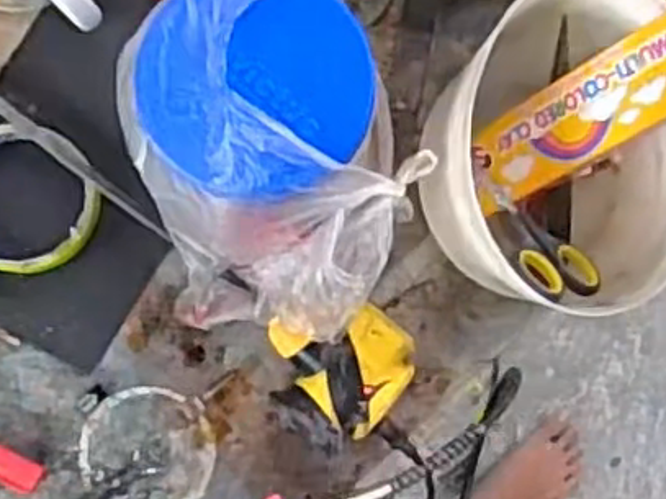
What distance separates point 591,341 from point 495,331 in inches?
30.86

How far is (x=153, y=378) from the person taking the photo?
638 millimetres

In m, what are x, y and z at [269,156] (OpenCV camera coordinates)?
(-0.030, -0.045, 0.507)

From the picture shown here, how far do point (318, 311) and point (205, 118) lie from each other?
0.125 m

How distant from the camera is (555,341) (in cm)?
136.7

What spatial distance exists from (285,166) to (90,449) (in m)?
0.235

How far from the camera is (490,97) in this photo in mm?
672

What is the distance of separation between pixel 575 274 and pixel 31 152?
0.326m

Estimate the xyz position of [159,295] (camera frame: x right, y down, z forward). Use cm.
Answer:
(-10.4, 2.9, 64.2)

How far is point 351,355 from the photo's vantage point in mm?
594

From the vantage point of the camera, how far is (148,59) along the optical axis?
0.524m

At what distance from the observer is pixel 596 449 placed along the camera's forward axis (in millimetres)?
1366

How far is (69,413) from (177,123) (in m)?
0.212

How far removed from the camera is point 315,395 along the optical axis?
0.594 metres

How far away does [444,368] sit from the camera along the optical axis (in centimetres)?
63.9

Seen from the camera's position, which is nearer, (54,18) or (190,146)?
(190,146)

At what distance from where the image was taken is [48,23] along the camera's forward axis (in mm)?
640

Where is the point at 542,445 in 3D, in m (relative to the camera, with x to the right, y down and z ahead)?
(0.284, 0.266, 1.355)

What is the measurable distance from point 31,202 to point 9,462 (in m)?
0.152

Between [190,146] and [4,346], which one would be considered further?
[4,346]
